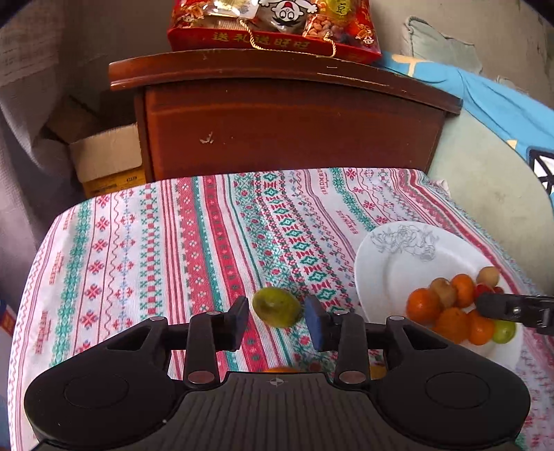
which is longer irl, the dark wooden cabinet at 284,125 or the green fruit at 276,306 the dark wooden cabinet
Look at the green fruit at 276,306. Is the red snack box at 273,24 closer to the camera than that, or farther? farther
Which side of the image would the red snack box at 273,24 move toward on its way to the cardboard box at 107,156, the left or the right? left
